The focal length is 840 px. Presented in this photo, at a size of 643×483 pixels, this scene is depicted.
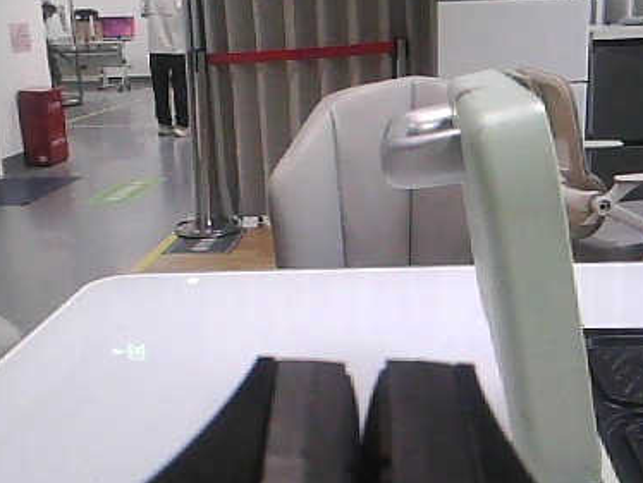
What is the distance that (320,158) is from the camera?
1452 millimetres

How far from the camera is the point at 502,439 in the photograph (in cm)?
9.6

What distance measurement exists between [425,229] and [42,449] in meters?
0.995

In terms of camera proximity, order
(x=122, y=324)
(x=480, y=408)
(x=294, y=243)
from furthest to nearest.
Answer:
(x=294, y=243) → (x=122, y=324) → (x=480, y=408)

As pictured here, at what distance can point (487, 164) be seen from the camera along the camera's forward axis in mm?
319

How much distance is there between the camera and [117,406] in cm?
64.1

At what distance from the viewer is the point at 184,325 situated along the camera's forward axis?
2.629 feet

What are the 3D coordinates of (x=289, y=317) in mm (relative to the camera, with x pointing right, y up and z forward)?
(-30, -72, 810)

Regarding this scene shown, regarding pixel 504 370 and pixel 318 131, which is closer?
pixel 504 370

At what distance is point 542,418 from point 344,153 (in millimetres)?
1167

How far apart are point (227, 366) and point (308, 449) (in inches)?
24.39

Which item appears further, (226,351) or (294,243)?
(294,243)

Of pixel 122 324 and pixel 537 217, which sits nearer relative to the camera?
pixel 537 217

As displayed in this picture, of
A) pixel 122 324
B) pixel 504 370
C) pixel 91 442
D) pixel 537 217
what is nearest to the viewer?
pixel 537 217

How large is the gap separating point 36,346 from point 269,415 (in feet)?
2.322

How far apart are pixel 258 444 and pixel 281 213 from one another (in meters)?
1.327

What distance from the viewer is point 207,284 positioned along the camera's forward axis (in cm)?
92.3

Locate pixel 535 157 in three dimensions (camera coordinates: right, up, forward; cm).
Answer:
(8.1, 3.2, 31.5)

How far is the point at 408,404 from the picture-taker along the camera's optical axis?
0.101 meters

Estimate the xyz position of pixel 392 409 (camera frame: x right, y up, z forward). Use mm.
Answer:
(8, -20, 99)

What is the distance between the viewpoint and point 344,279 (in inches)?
35.99

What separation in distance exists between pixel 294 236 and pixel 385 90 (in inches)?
12.30

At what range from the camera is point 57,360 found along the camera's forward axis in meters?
0.730
